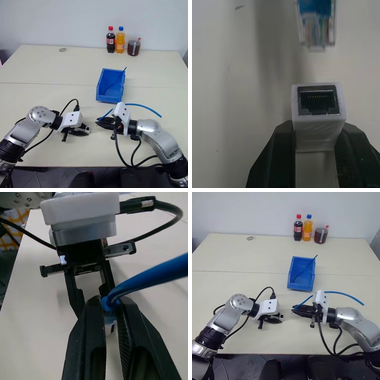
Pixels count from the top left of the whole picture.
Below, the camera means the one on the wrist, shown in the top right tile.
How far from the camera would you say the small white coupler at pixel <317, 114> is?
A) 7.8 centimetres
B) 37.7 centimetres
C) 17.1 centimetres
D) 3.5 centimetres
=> A
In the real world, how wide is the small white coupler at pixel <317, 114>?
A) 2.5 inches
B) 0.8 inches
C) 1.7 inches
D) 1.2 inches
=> B
